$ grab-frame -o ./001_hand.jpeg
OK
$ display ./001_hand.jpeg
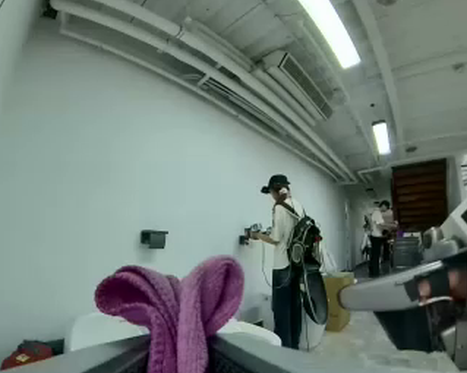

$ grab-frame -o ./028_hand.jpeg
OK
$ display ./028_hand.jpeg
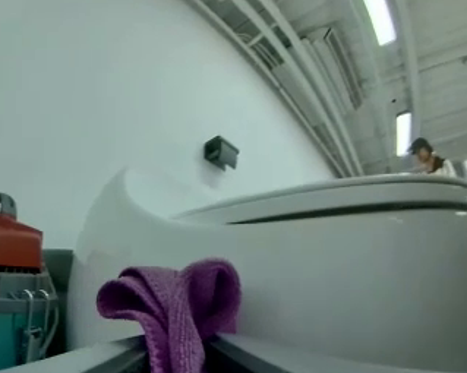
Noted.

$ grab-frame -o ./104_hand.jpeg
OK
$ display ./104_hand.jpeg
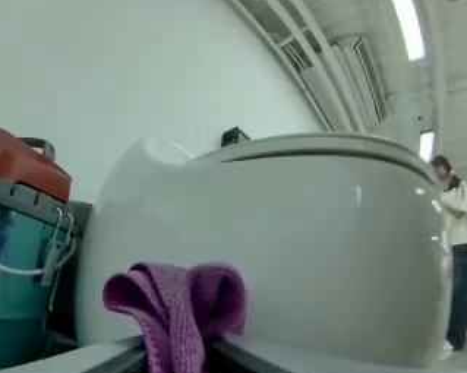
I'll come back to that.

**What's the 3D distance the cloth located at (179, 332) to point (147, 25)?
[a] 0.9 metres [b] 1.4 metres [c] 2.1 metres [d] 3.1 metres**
[b] 1.4 metres

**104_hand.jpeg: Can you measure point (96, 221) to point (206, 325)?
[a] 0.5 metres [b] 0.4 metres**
[b] 0.4 metres

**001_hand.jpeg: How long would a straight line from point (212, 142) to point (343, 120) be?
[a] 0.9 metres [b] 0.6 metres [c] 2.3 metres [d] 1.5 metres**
[c] 2.3 metres

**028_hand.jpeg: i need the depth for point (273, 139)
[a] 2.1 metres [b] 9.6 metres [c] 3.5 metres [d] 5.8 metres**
[a] 2.1 metres

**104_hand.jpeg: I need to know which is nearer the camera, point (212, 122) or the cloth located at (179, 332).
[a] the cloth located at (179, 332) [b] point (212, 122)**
[a] the cloth located at (179, 332)

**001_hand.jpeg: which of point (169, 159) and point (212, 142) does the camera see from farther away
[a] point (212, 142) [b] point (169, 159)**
[a] point (212, 142)

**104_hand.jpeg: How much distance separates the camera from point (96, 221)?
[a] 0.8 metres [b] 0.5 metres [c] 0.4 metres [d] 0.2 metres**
[c] 0.4 metres

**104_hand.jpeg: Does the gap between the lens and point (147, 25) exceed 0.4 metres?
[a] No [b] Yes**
[b] Yes

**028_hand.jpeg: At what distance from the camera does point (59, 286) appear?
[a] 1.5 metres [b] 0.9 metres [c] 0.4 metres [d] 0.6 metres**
[c] 0.4 metres

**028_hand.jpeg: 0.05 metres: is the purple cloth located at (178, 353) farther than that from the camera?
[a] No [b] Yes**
[b] Yes

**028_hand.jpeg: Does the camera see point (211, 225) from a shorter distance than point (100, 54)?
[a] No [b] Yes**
[b] Yes

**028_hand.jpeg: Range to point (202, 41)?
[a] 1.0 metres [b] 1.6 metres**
[b] 1.6 metres

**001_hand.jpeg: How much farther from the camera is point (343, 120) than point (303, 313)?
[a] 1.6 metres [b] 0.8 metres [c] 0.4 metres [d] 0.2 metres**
[a] 1.6 metres

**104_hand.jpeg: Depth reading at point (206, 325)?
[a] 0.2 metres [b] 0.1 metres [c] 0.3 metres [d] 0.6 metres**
[b] 0.1 metres

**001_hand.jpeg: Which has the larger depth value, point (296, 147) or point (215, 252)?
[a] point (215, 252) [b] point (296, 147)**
[b] point (296, 147)

